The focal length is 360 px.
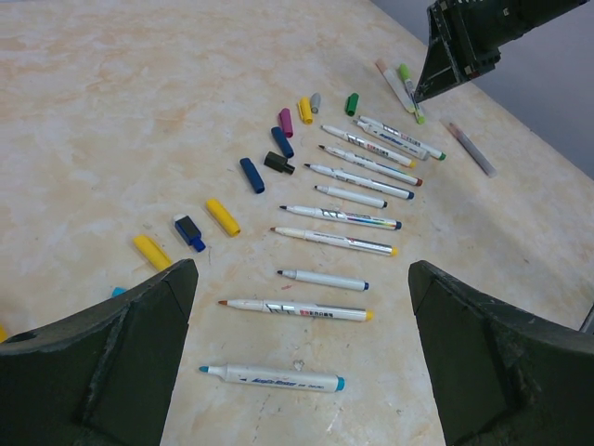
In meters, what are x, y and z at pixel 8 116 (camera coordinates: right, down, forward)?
(-0.281, -0.103, 0.344)

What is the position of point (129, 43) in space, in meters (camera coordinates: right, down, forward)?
(-0.219, -0.229, 0.455)

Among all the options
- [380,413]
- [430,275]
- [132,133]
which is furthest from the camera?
[132,133]

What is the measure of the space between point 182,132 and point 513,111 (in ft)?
1.987

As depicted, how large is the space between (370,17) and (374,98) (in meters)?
0.266

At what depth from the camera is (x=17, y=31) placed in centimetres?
41.1

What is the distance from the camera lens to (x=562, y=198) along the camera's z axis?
1.754ft

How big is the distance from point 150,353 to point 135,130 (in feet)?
1.084

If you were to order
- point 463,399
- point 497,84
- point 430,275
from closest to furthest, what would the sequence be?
1. point 463,399
2. point 430,275
3. point 497,84

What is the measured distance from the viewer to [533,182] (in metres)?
0.536

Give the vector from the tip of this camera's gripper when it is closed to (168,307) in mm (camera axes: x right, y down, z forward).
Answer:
(-45, 8, -30)

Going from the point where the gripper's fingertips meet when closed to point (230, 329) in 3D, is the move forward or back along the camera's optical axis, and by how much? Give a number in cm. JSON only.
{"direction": "forward", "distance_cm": 14.2}

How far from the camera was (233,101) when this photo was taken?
17.62 inches

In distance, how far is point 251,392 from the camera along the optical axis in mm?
270

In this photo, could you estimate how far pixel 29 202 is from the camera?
11.90 inches

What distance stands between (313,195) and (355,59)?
12.46 inches

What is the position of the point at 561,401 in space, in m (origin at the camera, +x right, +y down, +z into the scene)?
(0.045, 0.031, 0.062)

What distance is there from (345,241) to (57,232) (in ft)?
0.835

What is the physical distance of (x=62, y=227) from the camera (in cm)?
29.9

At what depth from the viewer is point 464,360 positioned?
98 mm

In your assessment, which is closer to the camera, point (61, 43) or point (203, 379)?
point (203, 379)

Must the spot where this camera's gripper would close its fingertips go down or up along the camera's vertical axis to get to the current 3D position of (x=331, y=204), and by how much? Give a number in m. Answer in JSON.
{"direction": "up", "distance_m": 0.040}

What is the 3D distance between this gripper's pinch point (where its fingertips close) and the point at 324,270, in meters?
0.201

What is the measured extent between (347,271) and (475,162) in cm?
29.9

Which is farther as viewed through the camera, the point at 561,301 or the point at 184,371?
the point at 561,301

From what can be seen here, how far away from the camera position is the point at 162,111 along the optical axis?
15.88 inches

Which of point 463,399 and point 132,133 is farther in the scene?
point 132,133
